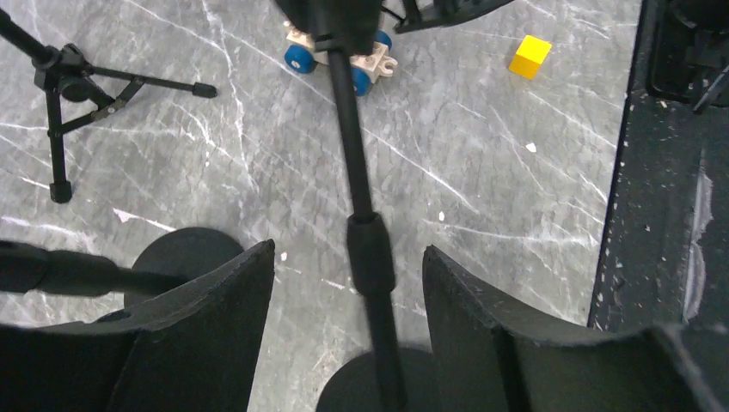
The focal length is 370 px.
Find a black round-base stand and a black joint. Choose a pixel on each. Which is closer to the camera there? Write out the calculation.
Black round-base stand: pixel (193, 249), depth ≈ 31.9 cm
Black joint: pixel (368, 236), depth ≈ 18.2 cm
Depths: 18.2 < 31.9
Closer: black joint
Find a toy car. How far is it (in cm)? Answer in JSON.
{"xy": [376, 64], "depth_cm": 34.3}
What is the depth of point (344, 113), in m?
0.165
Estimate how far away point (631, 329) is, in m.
0.289
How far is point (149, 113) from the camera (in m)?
0.380
